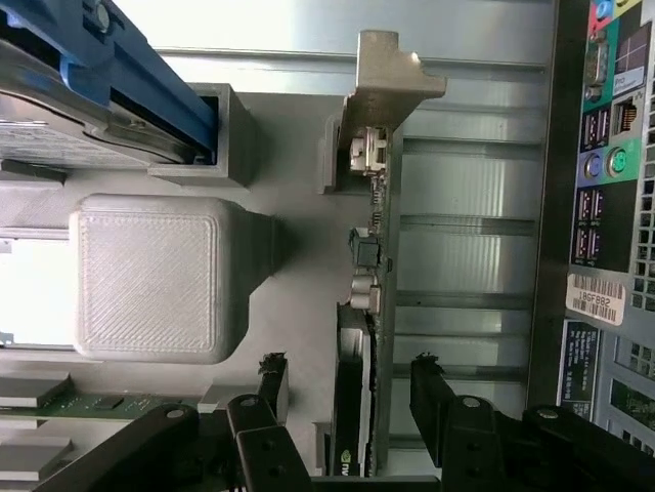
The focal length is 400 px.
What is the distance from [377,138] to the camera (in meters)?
0.125

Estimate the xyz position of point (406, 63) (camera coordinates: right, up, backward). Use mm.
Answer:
(17, 39, -83)

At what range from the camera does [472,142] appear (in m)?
0.207

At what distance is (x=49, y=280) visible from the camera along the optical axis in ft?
0.626

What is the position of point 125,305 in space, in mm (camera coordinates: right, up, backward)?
(-33, -9, -66)

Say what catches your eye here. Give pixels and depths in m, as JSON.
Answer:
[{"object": "upright gpu", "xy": [366, 296], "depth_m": 0.137}]

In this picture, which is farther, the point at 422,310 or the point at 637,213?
the point at 422,310

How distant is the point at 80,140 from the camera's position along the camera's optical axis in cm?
12.0

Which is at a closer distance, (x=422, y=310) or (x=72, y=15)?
(x=72, y=15)

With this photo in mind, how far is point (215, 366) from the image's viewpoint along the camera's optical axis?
21.0cm

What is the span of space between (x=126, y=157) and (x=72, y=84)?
0.268 ft

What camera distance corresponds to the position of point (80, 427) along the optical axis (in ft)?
0.687

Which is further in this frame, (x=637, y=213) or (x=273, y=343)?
(x=273, y=343)

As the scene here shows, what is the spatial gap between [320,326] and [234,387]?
5.4 cm

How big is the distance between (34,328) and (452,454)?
0.660 ft

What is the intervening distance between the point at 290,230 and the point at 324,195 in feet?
0.082

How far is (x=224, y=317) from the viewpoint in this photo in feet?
0.222

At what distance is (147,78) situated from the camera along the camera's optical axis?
0.105 metres
